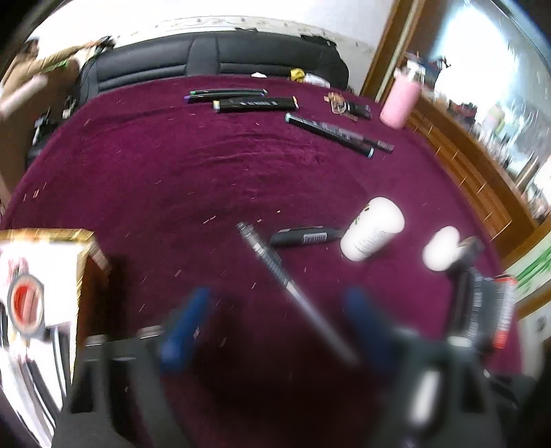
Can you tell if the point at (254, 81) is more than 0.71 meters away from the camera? no
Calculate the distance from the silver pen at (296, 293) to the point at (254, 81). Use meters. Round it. ~0.47 meters
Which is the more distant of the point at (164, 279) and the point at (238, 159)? The point at (238, 159), by depth.
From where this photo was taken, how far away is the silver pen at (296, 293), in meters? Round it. 0.15 meters or so.
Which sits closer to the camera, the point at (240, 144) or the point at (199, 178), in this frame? Pretty sure it's the point at (199, 178).
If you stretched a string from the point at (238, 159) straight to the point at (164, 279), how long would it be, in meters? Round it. It comes to 0.15 meters.
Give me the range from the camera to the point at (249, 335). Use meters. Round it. 0.13 meters from the camera.
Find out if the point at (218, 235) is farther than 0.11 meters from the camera yes
